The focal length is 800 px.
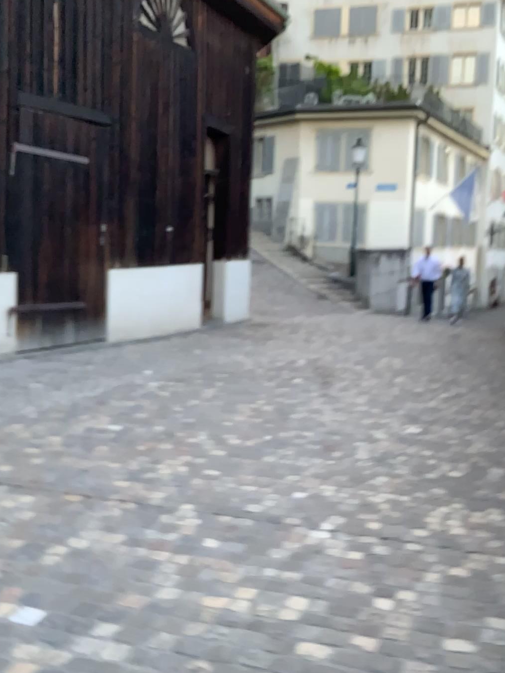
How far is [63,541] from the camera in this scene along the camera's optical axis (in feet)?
11.1

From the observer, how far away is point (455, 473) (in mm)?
4410

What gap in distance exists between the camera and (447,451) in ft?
15.9

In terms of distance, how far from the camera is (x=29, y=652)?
8.30 ft

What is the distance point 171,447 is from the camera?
4861mm

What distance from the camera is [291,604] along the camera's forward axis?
286 cm

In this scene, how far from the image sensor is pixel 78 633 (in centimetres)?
264

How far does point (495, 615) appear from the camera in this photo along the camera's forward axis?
9.15 feet

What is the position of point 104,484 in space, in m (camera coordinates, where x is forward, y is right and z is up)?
(4.13, -0.75, -0.75)

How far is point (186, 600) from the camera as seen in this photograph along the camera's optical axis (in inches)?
114

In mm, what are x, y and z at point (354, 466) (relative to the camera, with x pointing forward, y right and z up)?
(4533, 575, -734)

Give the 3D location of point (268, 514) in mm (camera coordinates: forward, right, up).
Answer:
(3752, 75, -829)
